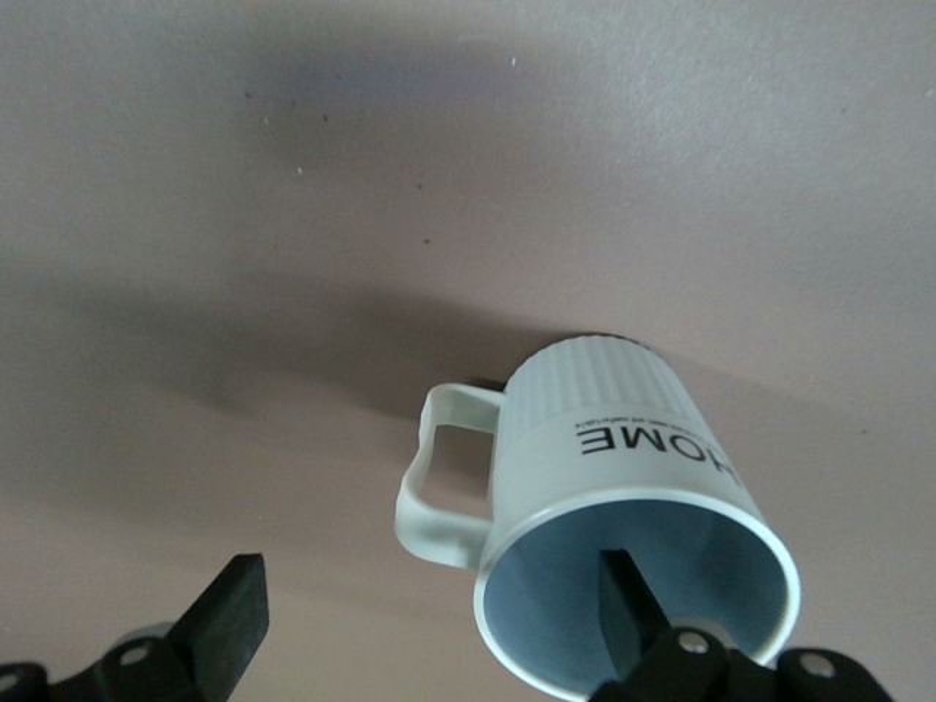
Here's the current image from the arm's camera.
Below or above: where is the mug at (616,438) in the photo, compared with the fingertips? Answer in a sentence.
The mug at (616,438) appears above the fingertips in the photo.

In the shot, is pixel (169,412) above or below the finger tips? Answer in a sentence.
Pixel (169,412) appears above the finger tips in the shot.

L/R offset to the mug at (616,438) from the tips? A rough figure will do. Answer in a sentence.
It's 0.05 m to the right.

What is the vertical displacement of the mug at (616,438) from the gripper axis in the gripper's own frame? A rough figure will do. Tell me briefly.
Roughly 0.04 m up.

